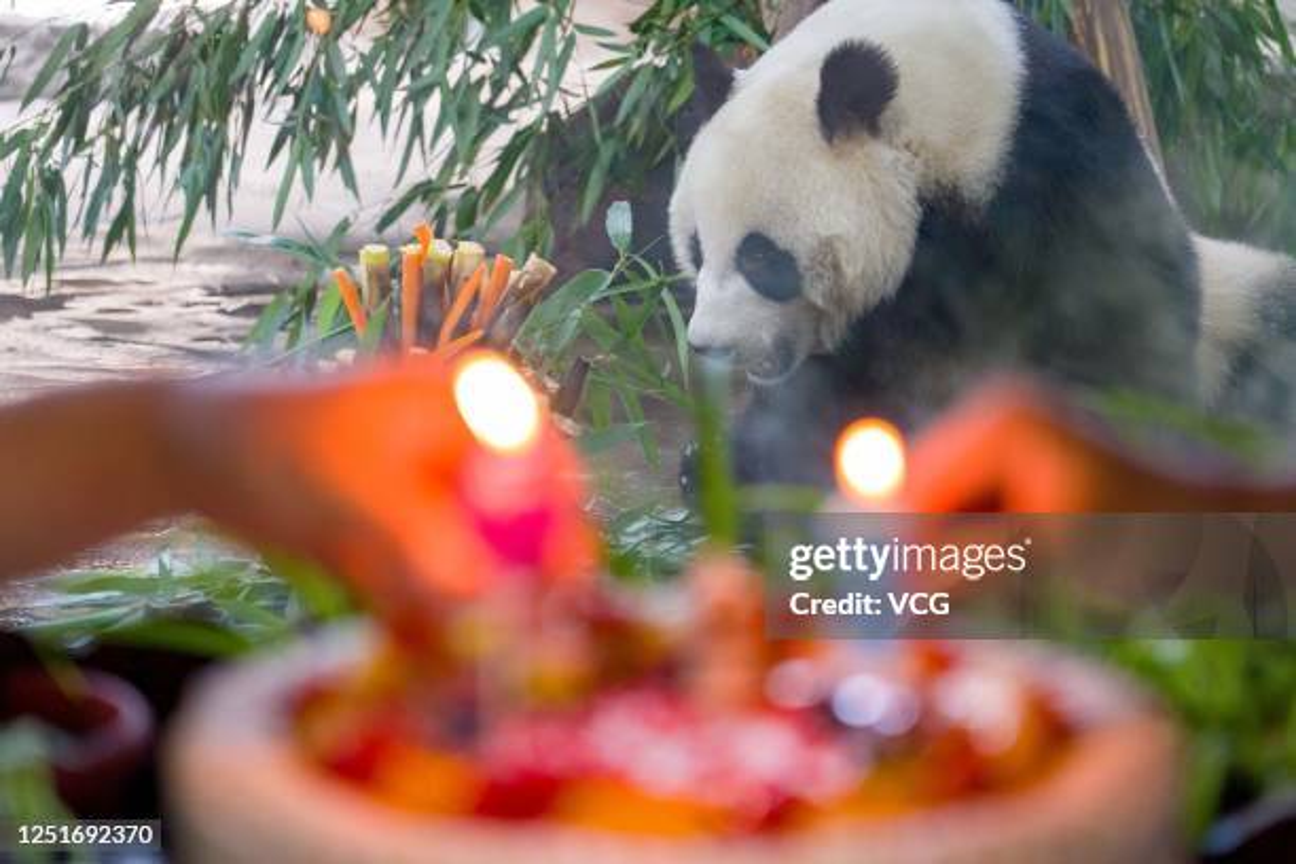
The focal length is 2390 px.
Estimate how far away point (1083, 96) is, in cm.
248.7
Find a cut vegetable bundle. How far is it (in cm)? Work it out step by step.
Location: (445, 293)
Endpoints: (337, 289), (543, 295)
Span in the image = sqrt((543 - 337)^2 + (295 - 289)^2) = 206 px
Actual span ≈ 20.9 cm
Distance = focal length * actual span / span in the image = 2390 * 20.9 / 206 = 242.5 cm
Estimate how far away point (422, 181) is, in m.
2.589
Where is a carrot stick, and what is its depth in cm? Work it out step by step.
Location: (409, 295)
Endpoints: (407, 352), (411, 244)
Span in the image = sqrt((411 - 407)^2 + (352 - 244)^2) = 108 px
Actual span ≈ 11.0 cm
Distance = focal length * actual span / span in the image = 2390 * 11.0 / 108 = 243.4 cm
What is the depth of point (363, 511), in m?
1.231
